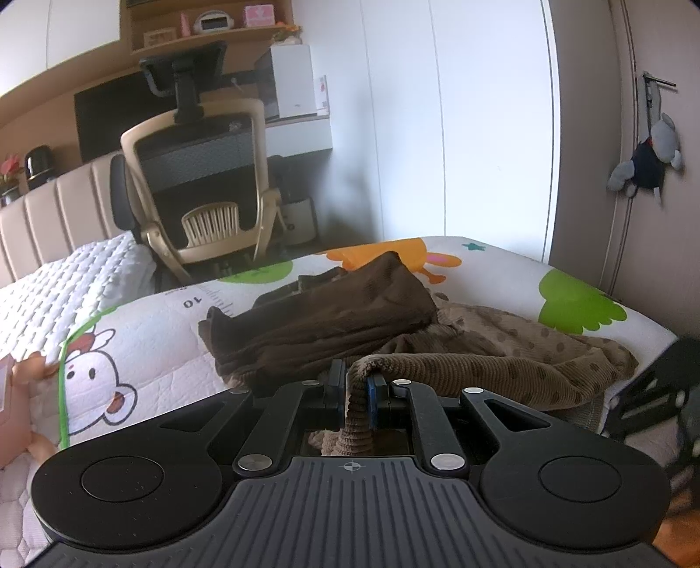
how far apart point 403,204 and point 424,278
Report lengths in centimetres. 77.6 cm
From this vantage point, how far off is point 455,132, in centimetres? 83.5 cm
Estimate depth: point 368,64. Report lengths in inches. 40.5 in
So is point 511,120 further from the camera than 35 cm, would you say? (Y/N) Y
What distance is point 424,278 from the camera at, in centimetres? 48.7 cm
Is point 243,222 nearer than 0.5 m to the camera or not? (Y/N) N
